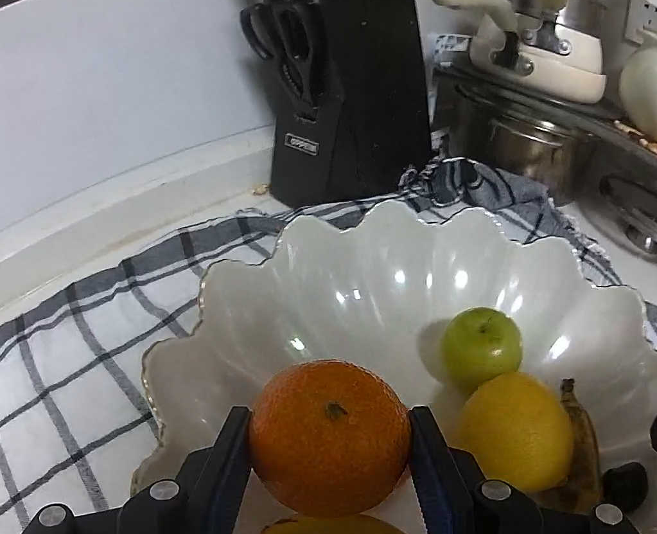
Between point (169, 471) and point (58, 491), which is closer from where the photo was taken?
point (169, 471)

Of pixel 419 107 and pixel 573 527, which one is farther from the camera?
pixel 419 107

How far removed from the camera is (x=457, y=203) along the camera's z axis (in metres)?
0.40

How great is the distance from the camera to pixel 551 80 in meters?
0.34

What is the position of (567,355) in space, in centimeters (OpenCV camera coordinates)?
(15.8, 5.4, 22.2)

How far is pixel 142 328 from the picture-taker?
25.8cm

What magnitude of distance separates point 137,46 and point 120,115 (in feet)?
0.21

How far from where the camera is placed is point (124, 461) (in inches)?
7.12

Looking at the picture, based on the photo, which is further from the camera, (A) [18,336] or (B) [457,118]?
(B) [457,118]

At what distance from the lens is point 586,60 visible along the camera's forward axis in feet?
1.07

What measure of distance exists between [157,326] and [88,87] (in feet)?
0.69

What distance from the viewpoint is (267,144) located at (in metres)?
0.41

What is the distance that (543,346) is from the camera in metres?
0.23

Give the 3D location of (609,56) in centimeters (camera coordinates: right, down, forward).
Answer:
(39.7, -31.9, 40.3)

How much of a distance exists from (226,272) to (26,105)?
0.772 feet

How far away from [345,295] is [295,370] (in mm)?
140

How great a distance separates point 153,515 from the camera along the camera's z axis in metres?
0.06

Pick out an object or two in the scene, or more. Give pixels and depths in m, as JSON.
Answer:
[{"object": "bowl", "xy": [386, 258], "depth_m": 0.254}]
